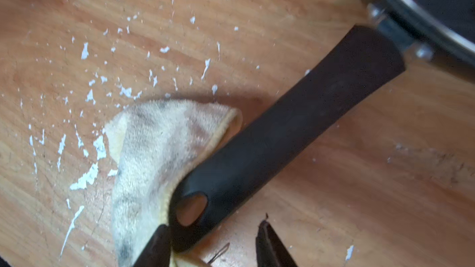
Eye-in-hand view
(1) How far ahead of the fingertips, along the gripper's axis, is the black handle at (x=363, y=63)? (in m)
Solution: Roughly 0.057 m
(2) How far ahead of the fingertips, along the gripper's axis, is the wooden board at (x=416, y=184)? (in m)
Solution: Roughly 0.081 m
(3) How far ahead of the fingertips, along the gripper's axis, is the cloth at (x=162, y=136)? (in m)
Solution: Roughly 0.101 m
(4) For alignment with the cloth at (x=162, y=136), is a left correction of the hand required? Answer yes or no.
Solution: Yes
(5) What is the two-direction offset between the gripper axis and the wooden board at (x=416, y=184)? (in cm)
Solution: Right 16.9 cm, down 5.1 cm
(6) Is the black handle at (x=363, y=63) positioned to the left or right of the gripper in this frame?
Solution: Right
